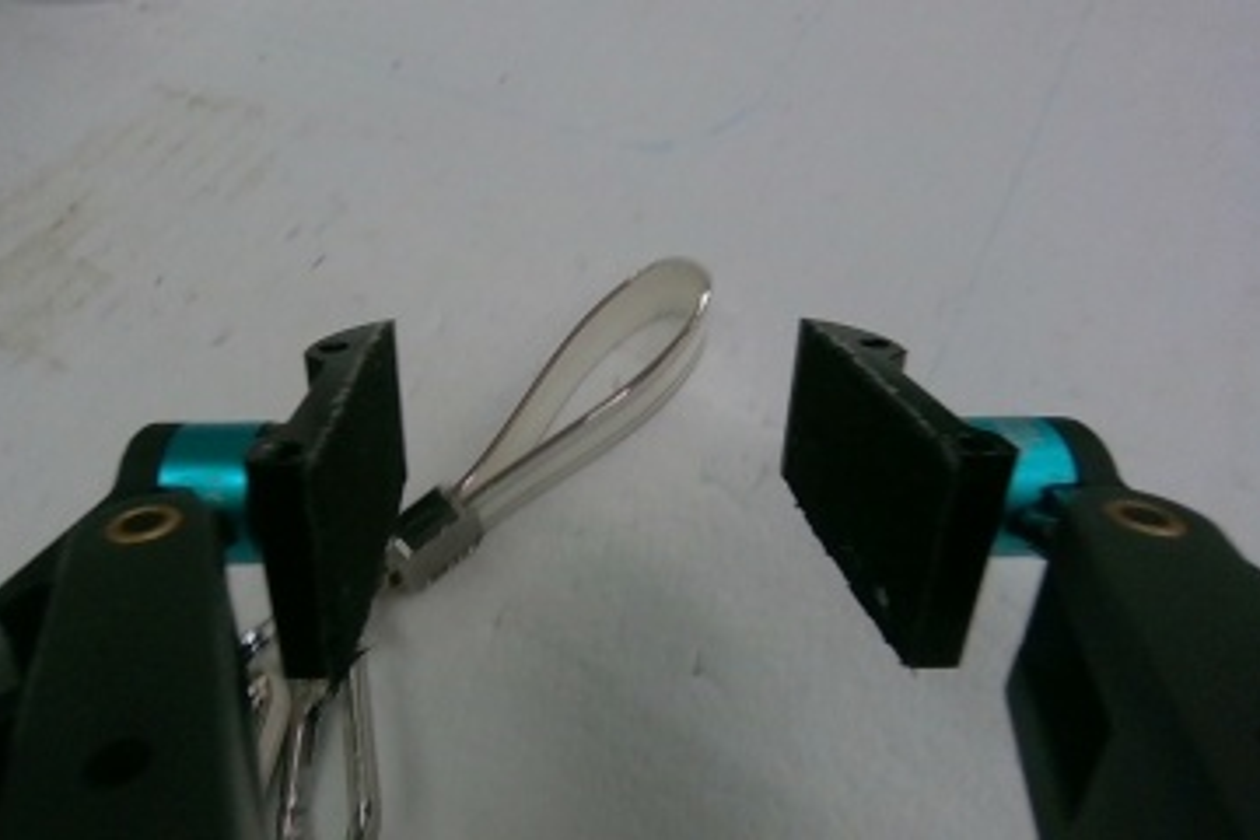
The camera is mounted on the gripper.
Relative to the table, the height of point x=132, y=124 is 0.0 cm.
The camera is 14.2 cm above the table.
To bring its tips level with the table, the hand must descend 4.3 cm.
